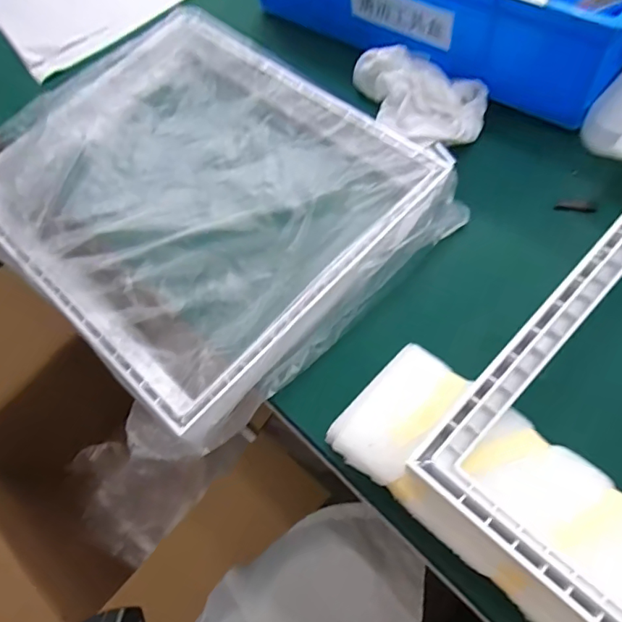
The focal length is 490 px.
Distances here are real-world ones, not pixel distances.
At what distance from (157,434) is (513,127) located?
36.3 cm

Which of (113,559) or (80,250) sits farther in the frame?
(113,559)

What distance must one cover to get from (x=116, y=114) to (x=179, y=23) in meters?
0.11

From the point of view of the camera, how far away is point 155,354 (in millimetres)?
355

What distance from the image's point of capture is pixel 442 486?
23.3cm

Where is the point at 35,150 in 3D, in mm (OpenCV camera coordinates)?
(-226, -130, 421)

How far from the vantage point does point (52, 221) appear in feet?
1.30

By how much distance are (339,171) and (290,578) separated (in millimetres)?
348

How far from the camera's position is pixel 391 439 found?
273 mm

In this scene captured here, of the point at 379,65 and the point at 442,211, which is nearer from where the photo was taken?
the point at 442,211

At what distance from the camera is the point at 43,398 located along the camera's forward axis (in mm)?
980

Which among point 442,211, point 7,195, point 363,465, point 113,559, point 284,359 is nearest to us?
point 363,465

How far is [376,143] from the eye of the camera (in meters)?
0.39

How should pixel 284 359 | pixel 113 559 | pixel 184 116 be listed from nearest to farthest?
1. pixel 284 359
2. pixel 184 116
3. pixel 113 559

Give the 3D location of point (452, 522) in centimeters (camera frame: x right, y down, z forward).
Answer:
(7.3, 10.8, 24.0)

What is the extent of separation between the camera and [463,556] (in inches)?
9.55

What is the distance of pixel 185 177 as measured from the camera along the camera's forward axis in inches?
16.70

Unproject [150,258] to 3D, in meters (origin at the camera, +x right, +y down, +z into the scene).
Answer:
(-0.122, -0.039, 0.379)

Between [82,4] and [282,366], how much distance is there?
52.1 centimetres

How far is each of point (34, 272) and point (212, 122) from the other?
0.19 meters

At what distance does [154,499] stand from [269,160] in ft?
2.66

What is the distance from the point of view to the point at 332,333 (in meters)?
0.34

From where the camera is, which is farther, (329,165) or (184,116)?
(184,116)
